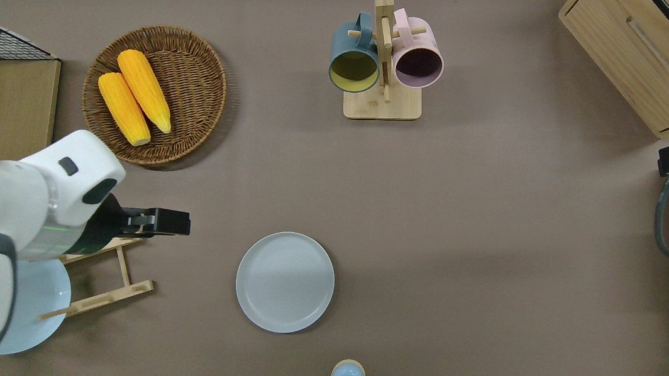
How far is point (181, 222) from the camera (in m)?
0.539
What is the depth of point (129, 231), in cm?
50.3
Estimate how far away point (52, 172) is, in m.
0.404
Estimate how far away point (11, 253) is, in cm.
33.8
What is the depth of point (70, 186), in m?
0.403
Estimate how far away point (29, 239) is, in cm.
37.6
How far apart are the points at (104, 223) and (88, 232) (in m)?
0.018
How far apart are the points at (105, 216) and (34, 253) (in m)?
0.072
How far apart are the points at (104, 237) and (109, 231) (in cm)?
0.8
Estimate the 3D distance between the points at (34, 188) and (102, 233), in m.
0.099
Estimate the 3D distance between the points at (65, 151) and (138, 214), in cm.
11.5
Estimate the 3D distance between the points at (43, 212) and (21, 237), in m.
0.025
